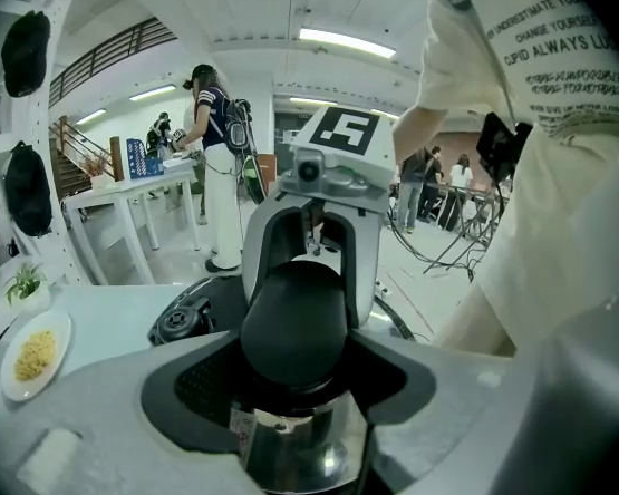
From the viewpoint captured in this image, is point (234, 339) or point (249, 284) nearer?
point (234, 339)

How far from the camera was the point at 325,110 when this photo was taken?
0.455ft

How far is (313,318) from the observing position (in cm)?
8.0

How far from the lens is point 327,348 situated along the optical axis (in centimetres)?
7.0

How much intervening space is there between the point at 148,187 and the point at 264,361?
1.208 metres

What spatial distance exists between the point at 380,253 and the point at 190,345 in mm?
1962

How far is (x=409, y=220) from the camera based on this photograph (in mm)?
2646

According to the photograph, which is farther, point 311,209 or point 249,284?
point 311,209

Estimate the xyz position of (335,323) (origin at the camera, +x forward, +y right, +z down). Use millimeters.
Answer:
(79, 13, 38)

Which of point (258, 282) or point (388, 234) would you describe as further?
point (388, 234)

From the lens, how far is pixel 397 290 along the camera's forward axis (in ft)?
4.196

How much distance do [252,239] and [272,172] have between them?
3982mm

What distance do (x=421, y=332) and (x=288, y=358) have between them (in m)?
1.229

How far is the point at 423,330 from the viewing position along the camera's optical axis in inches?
36.92

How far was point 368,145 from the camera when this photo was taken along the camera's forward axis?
125mm

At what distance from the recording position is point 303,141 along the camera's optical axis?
0.136 metres

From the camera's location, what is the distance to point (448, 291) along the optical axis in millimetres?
1316

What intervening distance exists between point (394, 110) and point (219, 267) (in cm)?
585.1

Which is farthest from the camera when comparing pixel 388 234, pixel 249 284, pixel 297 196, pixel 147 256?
pixel 388 234

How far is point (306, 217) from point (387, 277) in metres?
1.484

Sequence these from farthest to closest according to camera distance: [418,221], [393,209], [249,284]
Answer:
[418,221] → [393,209] → [249,284]

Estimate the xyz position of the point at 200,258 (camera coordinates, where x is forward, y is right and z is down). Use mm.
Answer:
(1379, -1014, 100)

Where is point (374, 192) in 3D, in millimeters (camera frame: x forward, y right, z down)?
(143, 58, -49)
